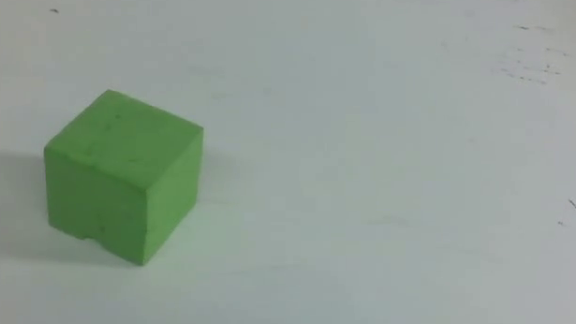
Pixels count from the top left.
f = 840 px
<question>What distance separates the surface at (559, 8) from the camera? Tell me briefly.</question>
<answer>Around 43.6 cm.</answer>
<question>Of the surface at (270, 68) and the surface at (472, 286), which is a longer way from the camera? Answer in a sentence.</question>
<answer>I think the surface at (270, 68).</answer>
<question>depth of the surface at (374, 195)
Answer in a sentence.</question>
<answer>That's 30.9 cm.</answer>
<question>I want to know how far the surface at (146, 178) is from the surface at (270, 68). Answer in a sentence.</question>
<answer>It's about 12.4 cm.</answer>
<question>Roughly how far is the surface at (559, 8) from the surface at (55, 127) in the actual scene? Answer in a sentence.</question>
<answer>That's roughly 26.5 cm.</answer>
